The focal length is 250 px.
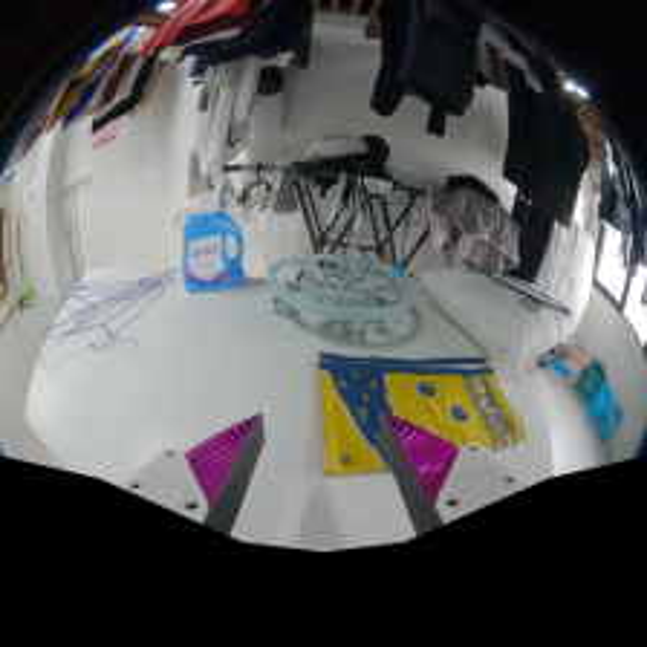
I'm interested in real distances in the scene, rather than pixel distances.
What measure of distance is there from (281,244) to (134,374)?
1.524 meters

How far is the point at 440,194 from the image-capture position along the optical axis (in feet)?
3.177

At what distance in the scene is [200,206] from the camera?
464 millimetres

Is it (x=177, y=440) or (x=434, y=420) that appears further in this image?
(x=434, y=420)

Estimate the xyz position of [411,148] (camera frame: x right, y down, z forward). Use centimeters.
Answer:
(57.4, -113.8, 128.9)

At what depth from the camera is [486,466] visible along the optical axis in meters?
0.077

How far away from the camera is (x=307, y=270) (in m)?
0.615

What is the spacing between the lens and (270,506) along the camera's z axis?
199 millimetres

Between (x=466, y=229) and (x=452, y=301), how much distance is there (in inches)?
26.27

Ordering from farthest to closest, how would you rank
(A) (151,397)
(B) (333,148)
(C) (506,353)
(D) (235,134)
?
(B) (333,148), (D) (235,134), (C) (506,353), (A) (151,397)

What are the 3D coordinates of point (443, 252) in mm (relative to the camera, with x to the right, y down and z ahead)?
(589, -344, 1116)

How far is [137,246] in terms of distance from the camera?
150.1 cm

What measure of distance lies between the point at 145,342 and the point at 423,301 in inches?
26.69

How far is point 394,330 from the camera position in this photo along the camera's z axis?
1.720 ft

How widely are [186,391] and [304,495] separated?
0.693ft

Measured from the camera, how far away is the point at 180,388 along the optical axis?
308mm

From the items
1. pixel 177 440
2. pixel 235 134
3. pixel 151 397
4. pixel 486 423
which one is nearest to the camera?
pixel 177 440

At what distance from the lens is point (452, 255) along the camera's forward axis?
41.91 inches

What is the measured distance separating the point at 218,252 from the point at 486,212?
3.771 feet

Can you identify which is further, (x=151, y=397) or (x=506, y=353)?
(x=506, y=353)

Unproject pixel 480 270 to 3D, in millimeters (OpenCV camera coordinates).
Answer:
(413, -138, 562)

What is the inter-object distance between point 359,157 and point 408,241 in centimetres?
65.1
